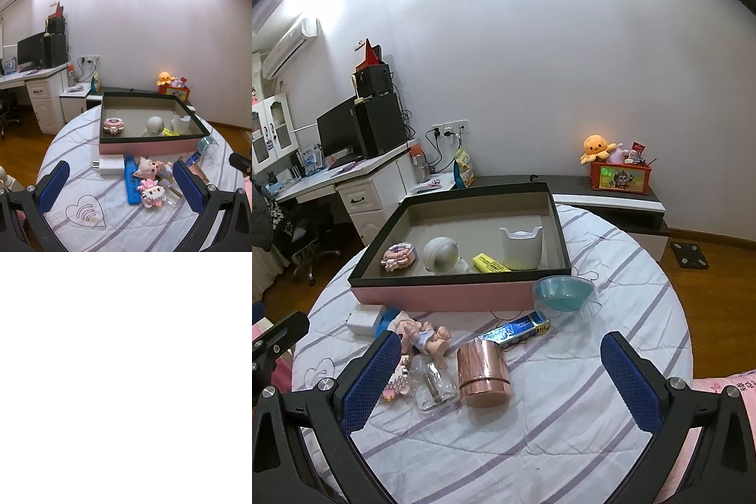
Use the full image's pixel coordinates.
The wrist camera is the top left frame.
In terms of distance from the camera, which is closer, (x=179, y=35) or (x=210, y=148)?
(x=210, y=148)

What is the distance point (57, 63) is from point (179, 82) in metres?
1.410

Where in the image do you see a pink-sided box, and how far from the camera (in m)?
[145,148], 0.265 m

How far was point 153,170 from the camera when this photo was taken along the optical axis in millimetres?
220

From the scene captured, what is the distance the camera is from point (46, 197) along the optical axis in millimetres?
59

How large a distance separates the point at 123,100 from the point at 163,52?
3.804 feet

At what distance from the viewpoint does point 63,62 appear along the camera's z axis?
116.8cm

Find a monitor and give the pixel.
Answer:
[31,51]

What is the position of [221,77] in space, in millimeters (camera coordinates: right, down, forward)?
(1363, -684, 1270)

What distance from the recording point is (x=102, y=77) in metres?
1.416

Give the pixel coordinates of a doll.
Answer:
[150,169]

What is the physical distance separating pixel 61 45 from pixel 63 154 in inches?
52.18

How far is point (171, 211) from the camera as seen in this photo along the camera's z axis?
17.4 centimetres

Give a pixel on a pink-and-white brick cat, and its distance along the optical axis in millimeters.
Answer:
(152, 193), 184 millimeters

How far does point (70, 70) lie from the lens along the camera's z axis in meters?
1.224

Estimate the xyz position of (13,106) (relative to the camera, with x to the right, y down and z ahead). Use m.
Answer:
(-1.566, -0.275, 1.197)

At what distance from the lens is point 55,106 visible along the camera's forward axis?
3.653 ft

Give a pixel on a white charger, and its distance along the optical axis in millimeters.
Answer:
(111, 166), 230 millimeters

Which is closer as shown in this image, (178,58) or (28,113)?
(178,58)

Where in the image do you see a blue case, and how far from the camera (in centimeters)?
(132, 182), 21.1 centimeters

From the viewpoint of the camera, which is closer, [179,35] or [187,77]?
[179,35]

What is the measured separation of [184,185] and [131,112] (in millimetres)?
351

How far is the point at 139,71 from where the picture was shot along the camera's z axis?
1.358 meters
